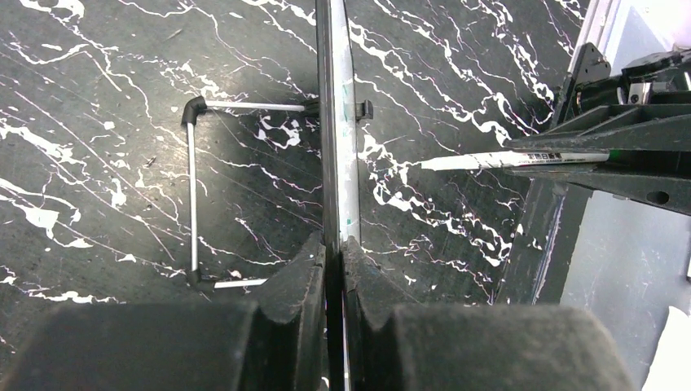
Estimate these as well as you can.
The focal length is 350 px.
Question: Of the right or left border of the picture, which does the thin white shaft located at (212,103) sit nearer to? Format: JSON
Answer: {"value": "left"}

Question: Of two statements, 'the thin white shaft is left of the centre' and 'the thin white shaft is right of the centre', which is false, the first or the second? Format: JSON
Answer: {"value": "the second"}

